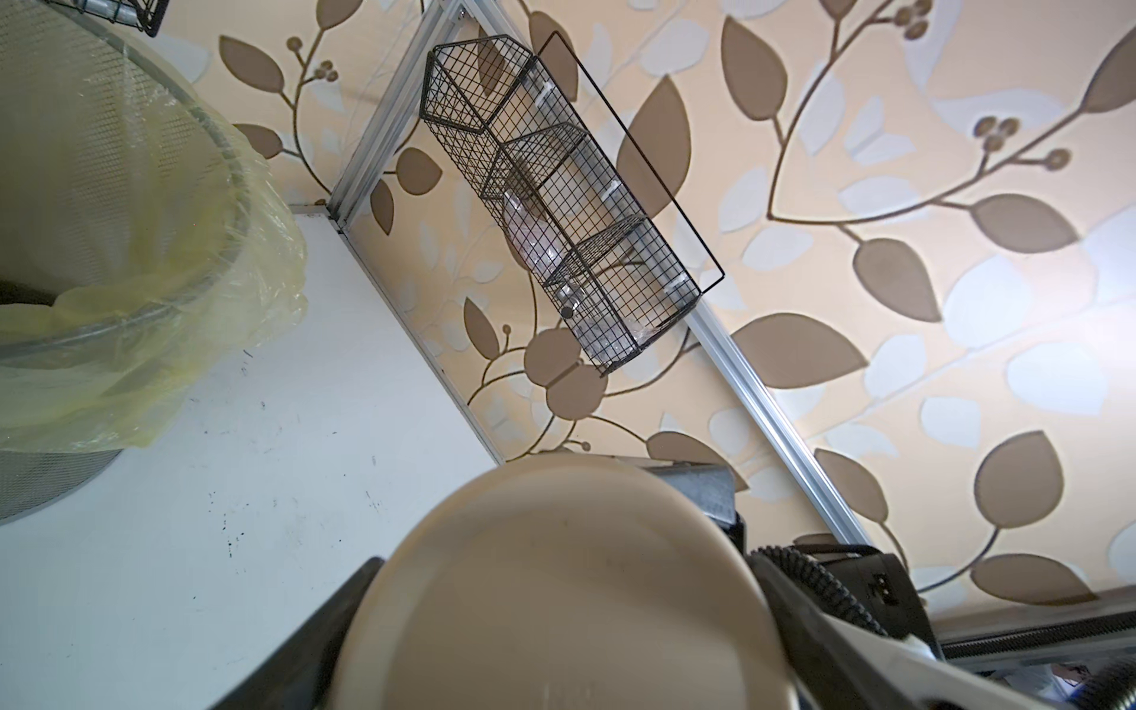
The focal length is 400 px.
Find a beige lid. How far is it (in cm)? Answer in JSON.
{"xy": [565, 590], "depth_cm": 7.5}
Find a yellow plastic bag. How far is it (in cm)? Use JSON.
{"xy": [148, 225], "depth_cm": 30.9}
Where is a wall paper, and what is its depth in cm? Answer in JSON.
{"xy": [893, 154], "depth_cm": 40.3}
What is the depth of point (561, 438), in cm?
68.7
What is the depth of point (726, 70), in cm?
44.3
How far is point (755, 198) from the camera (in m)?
0.464
